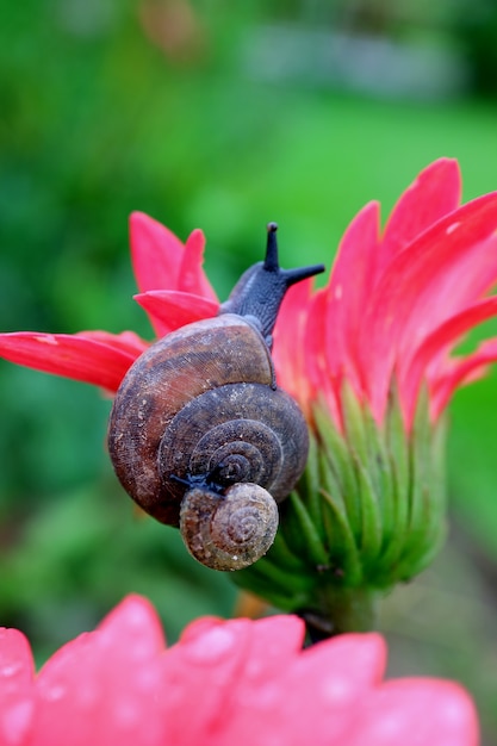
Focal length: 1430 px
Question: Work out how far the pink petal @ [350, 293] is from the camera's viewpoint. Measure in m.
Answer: Depth: 0.172 meters.

